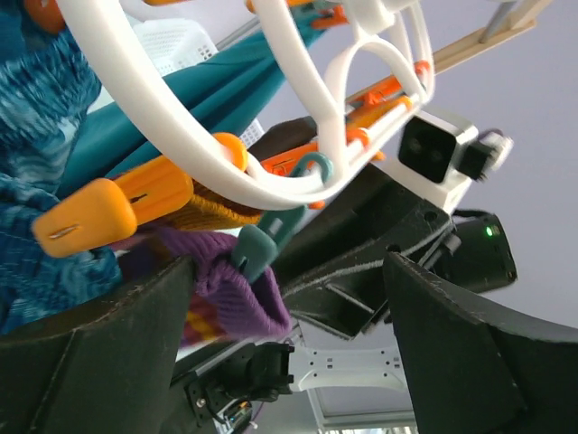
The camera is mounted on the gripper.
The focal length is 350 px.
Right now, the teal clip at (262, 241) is 1 in from the gripper tips.
